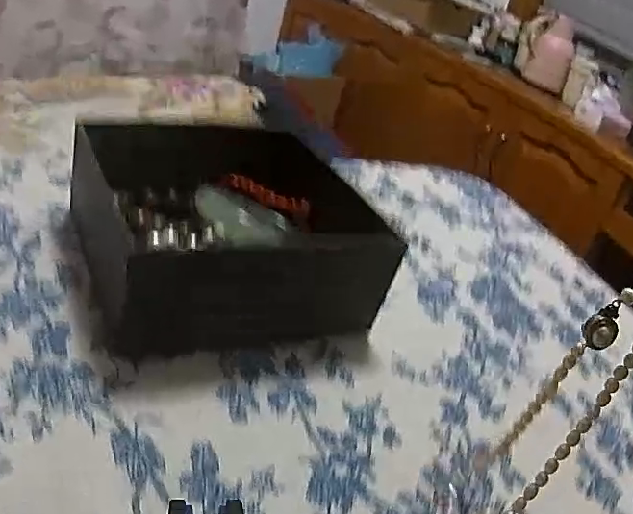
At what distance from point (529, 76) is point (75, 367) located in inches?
70.10

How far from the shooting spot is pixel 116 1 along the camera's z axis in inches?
75.06

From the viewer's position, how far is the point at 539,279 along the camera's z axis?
42.6 cm

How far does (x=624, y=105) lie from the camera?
1564 millimetres

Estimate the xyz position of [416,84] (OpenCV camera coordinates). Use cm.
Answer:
(32.2, -54.6, 179.2)

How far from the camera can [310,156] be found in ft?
1.097

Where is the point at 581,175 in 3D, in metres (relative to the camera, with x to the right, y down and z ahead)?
(0.666, -0.226, 1.377)

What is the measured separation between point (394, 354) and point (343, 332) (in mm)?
29

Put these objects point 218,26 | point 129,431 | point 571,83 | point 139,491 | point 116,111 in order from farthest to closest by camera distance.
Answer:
point 218,26
point 571,83
point 116,111
point 129,431
point 139,491

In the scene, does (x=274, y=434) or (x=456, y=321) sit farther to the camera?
(x=456, y=321)

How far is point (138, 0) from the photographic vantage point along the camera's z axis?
1.943 meters

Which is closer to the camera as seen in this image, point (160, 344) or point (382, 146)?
point (160, 344)

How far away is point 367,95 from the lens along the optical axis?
6.439 feet

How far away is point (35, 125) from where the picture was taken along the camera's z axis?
3.495ft

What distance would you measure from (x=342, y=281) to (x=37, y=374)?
0.135 meters

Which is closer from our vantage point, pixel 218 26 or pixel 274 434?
pixel 274 434

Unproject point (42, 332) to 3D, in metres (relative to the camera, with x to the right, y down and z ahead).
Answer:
(-0.115, 0.030, 0.229)

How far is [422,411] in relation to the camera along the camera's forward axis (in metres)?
0.262

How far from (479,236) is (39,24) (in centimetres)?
189.2

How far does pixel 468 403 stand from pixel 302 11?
86.22 inches

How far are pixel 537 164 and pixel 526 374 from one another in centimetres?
129.0

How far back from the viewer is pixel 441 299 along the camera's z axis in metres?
0.351

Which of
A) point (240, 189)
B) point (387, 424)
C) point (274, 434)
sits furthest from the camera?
point (240, 189)
